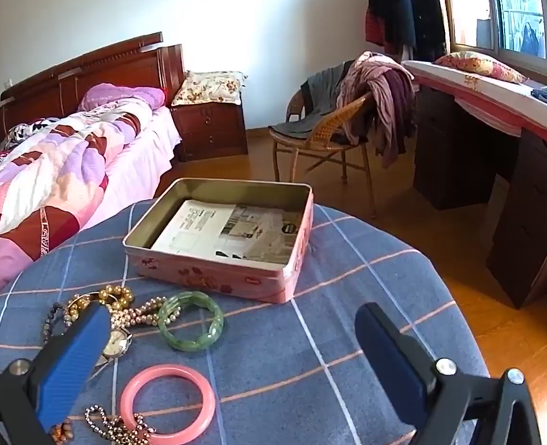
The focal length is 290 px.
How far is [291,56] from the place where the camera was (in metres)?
2.194

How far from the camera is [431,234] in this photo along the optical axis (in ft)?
4.251

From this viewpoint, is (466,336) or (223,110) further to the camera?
(223,110)

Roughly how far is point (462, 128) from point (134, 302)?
60.14 inches

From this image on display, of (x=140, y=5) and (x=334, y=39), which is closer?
(x=140, y=5)

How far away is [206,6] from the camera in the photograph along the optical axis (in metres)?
1.854

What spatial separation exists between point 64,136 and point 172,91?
3.085 ft

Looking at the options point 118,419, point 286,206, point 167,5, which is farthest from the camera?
point 167,5

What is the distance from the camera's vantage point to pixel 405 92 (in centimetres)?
103.8

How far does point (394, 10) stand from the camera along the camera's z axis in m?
1.518

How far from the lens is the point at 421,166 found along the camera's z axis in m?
1.520

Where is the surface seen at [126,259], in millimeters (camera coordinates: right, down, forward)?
(-195, 50, 352)

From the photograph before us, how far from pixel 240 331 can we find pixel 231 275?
0.055 meters

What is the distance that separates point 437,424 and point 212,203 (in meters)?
0.411

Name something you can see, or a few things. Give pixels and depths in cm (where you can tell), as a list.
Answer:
- pink bangle (168,404)
- green bangle (191,320)
- metal bead chain (123,444)
- pink tin (220,272): 28.0 cm

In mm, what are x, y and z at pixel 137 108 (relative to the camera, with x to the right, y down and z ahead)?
(-794, -693, 1520)

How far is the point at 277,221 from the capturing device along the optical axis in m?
0.387

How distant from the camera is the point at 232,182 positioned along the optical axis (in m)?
0.396
